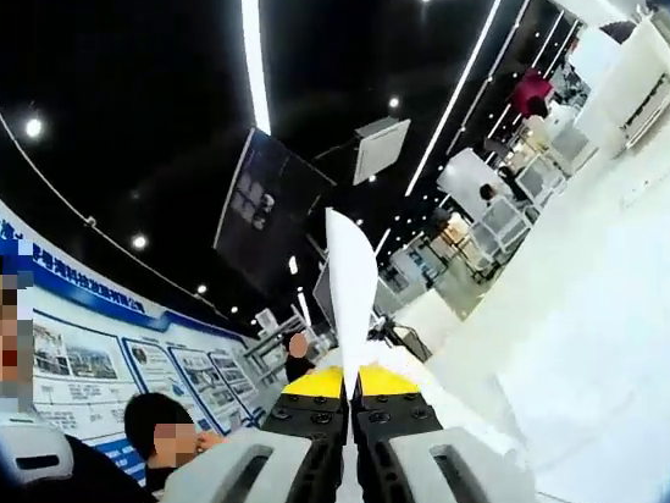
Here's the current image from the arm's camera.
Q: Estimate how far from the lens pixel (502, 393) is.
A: 20 centimeters.
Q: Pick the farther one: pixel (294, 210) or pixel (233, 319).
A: Pixel (233, 319).
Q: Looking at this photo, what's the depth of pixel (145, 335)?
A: 187 centimeters.
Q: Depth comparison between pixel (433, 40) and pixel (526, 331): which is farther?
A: Pixel (433, 40).
